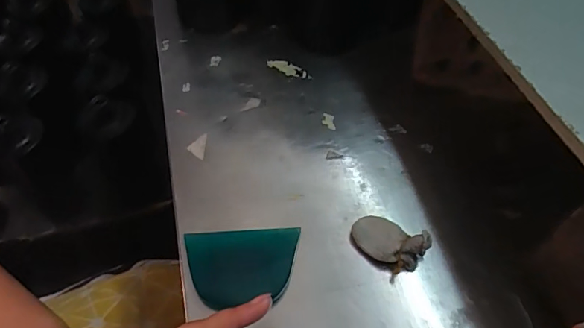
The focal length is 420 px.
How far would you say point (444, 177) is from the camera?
36.4 cm

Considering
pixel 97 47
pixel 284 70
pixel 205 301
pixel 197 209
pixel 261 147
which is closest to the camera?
pixel 205 301

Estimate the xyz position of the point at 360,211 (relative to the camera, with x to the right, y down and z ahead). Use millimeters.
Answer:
(54, 38, 338)

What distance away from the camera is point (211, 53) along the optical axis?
459 mm

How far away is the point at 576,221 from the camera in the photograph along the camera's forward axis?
0.252 m

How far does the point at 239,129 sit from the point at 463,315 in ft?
0.788

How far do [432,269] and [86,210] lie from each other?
58.4 centimetres

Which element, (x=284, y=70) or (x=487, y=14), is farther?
(x=284, y=70)

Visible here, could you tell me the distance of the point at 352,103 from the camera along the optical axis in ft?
1.373

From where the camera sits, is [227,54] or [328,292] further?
[227,54]

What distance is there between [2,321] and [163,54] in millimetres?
302

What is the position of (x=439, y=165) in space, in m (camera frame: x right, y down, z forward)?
(0.129, 0.001, 0.370)

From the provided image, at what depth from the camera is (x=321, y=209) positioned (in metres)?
0.340

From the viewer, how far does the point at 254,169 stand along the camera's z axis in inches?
14.43

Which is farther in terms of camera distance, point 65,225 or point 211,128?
point 65,225

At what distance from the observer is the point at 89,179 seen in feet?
2.221

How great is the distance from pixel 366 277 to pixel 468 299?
2.82 inches

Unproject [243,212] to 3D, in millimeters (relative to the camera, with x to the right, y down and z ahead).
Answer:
(-39, 39, 340)

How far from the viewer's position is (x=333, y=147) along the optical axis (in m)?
0.380

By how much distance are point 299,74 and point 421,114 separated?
0.131m

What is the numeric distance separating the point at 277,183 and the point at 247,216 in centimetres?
3.9

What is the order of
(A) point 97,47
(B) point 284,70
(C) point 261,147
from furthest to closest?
(A) point 97,47 → (B) point 284,70 → (C) point 261,147

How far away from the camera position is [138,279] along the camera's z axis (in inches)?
17.17
